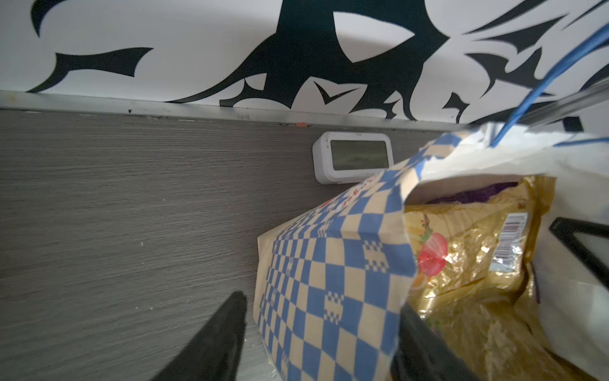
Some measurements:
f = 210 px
Q: In gripper-forward terms, how far away is the white digital clock from the tips?
Options: 0.474 m | 0.270 m
A: 0.270 m
Q: right of the claw: the white digital clock?
Options: No | Yes
A: Yes
